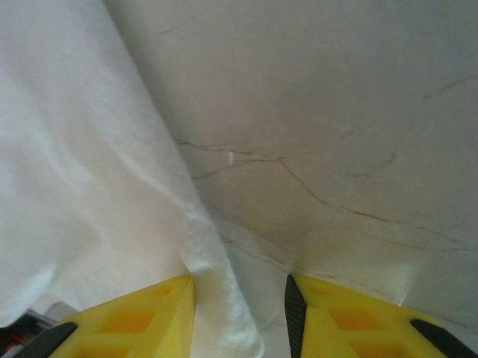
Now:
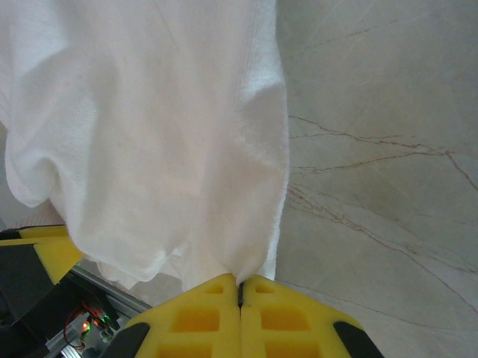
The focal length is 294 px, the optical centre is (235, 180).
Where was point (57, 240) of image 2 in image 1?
out of view
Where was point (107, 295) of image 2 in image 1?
[37, 323]
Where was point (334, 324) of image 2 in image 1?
on the gripper
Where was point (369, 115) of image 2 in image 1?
[202, 122]
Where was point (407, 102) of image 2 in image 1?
[231, 106]
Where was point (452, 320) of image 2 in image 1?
hidden
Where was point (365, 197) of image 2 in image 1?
[224, 208]
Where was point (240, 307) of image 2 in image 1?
on the gripper
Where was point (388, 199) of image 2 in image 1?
[244, 209]
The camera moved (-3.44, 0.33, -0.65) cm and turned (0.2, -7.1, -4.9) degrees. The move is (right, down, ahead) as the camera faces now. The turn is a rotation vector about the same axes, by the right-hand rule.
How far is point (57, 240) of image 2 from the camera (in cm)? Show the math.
Match in image 1: out of view, so can't triangulate
Depth: about 23.0 cm
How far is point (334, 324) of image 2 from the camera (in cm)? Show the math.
Match in image 1: it moves with the camera, so can't triangulate
Depth: about 6.2 cm
